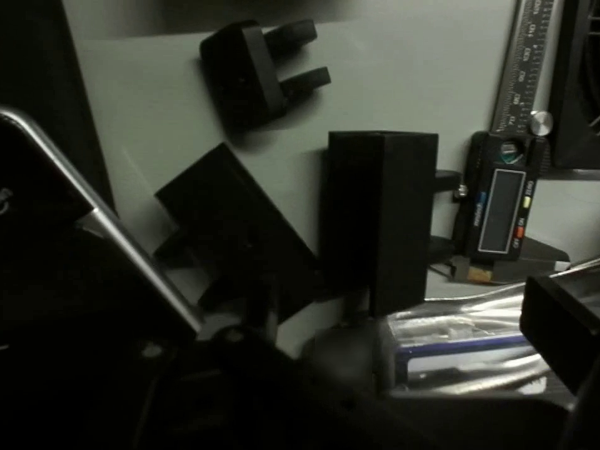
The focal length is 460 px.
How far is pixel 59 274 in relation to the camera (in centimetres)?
18.9

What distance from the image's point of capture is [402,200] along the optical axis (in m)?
0.187

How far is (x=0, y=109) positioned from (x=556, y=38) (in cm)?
23.4

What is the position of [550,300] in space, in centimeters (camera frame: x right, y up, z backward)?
(7.8, -2.4, -14.0)

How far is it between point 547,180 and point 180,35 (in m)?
0.187

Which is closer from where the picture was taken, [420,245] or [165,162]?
[420,245]

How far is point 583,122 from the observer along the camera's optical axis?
0.210 metres

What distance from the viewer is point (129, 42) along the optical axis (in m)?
0.204

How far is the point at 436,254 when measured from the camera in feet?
0.713

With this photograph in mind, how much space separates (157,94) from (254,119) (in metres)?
0.049

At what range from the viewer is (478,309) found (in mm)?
223

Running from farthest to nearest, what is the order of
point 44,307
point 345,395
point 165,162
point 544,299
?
point 165,162 > point 44,307 > point 544,299 > point 345,395

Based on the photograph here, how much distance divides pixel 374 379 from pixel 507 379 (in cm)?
5.9

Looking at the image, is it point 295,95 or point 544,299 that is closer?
point 544,299

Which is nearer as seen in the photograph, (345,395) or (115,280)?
(345,395)

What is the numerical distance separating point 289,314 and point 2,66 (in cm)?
15.0

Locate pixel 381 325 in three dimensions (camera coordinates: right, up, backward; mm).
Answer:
(39, -48, -218)

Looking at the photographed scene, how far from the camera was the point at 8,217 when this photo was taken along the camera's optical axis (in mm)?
182

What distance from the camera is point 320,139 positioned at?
0.711 feet

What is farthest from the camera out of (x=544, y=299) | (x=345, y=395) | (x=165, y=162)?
(x=165, y=162)

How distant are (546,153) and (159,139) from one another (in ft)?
0.600

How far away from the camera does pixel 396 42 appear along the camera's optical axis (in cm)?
20.7

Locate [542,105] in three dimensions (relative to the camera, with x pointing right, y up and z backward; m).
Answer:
(0.115, 0.057, -0.215)
